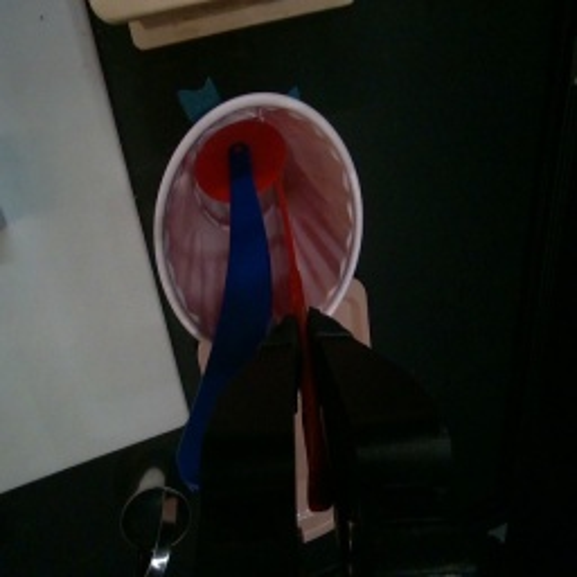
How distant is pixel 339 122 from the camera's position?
279 mm

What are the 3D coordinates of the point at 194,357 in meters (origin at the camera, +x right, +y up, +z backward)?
(-0.083, -0.044, -0.304)

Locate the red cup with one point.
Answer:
(334,203)

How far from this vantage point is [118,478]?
0.316 meters

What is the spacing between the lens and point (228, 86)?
25.1 cm

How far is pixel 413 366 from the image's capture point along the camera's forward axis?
1.231 ft

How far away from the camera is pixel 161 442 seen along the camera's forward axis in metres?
0.319

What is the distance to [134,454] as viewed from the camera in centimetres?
31.5

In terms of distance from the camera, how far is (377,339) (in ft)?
1.154

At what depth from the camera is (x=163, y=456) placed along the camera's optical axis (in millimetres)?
317
